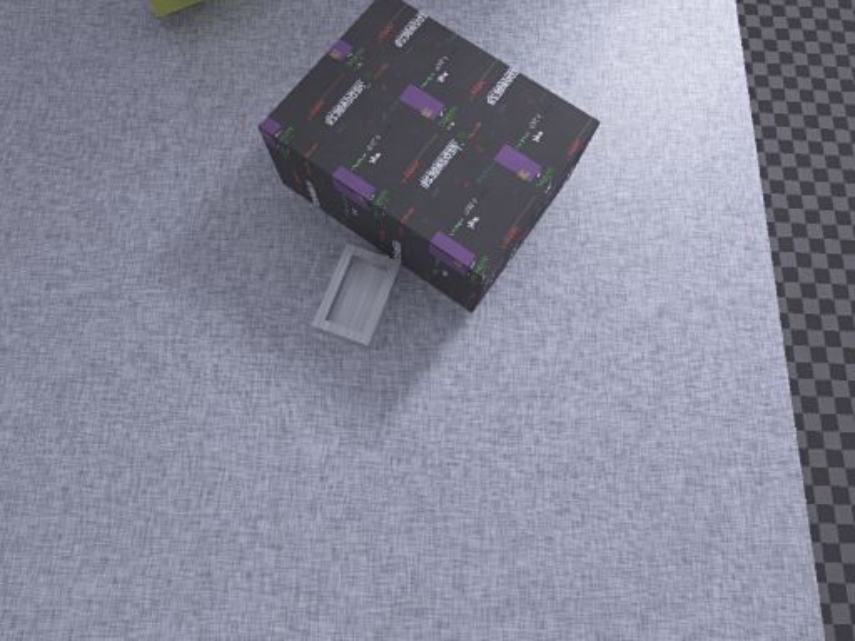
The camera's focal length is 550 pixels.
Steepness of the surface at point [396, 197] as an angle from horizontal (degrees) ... 0
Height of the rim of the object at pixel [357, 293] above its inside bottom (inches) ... 0.5
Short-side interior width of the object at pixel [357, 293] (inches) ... 1.3
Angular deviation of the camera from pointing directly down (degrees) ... 15
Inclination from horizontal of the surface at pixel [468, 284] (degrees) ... 90
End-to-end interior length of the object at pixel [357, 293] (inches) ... 2.4
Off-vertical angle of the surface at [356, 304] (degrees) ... 90
